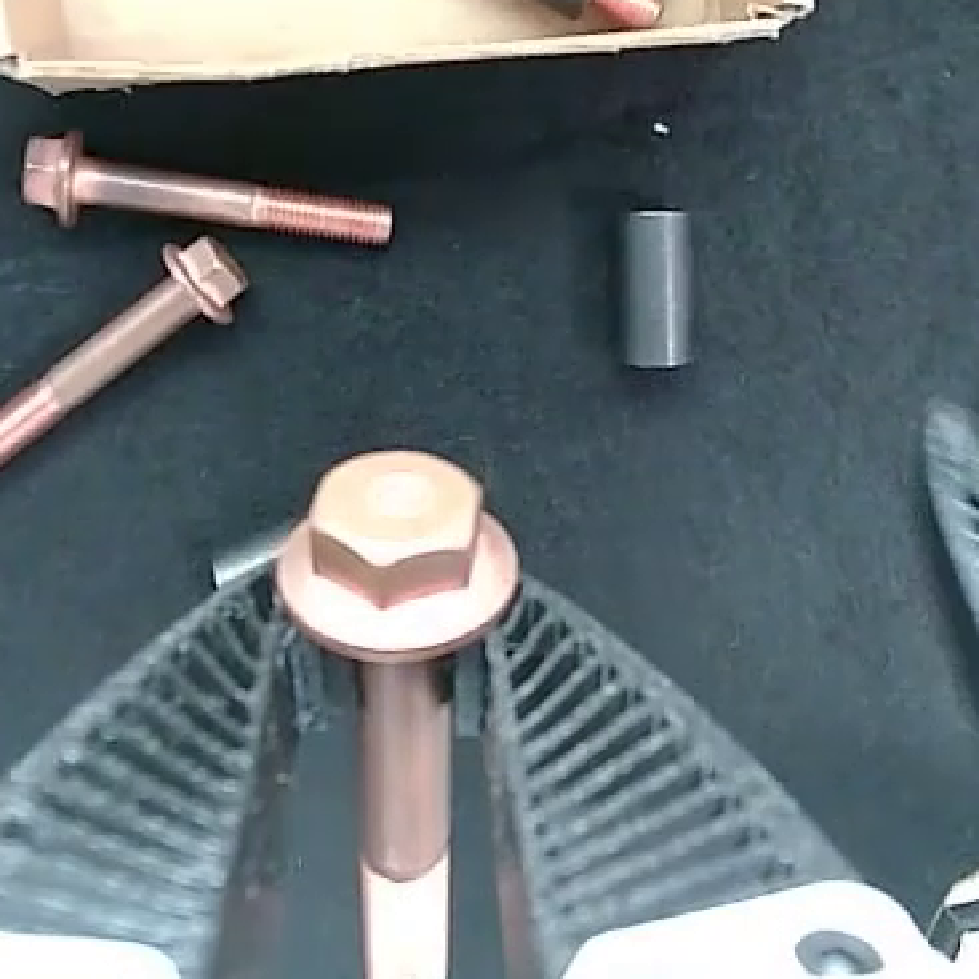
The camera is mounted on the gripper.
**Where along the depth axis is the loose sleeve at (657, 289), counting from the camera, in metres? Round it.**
Approximately 0.26 metres.

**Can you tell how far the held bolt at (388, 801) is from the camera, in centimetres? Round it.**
It's 13 centimetres away.

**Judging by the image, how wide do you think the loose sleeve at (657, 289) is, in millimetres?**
That'd be about 15 millimetres.

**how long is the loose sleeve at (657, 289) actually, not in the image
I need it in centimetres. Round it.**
Somewhere around 3 centimetres.

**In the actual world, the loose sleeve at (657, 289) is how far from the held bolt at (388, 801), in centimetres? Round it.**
About 15 centimetres apart.

